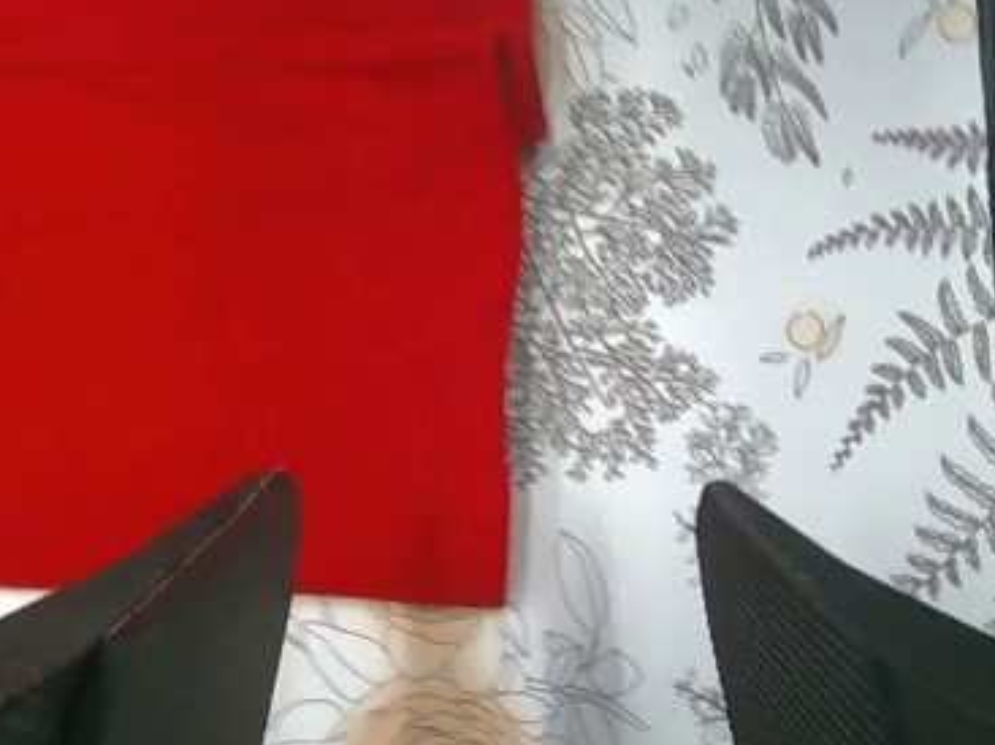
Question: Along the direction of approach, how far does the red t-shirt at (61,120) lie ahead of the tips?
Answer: about 104 mm

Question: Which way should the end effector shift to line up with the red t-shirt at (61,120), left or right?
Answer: left

